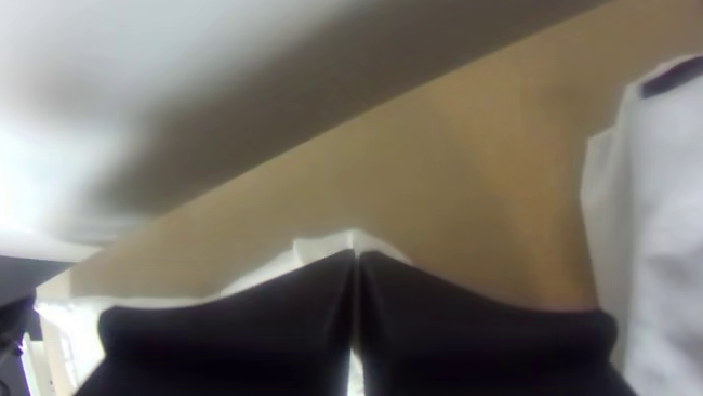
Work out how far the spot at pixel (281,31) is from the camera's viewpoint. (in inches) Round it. roughly 15 inches
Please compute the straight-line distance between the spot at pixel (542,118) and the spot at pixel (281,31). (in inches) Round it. roughly 13 inches
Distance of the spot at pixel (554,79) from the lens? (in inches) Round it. roughly 7 inches
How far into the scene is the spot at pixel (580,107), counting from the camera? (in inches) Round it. roughly 6 inches
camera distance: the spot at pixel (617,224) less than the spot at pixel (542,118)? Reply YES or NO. YES
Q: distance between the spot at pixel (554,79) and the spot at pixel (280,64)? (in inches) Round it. roughly 14 inches
